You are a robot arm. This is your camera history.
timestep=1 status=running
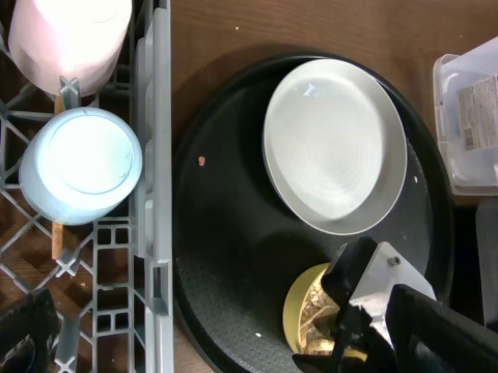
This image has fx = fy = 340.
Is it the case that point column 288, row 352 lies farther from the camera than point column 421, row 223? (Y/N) N
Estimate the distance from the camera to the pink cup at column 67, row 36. approx. 0.185 metres
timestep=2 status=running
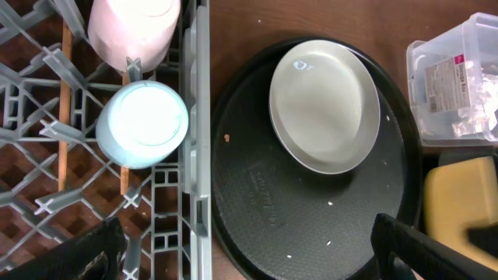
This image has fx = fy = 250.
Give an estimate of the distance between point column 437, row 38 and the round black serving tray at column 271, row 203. approx. 0.378 metres
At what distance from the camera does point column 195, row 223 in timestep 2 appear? approx. 0.213 metres
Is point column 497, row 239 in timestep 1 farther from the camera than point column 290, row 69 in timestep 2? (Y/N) Y
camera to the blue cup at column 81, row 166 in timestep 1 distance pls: approx. 0.174 metres
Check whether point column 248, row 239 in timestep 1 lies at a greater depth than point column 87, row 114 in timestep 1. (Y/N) Y
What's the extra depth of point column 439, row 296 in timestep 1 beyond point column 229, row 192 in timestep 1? approx. 0.092 metres
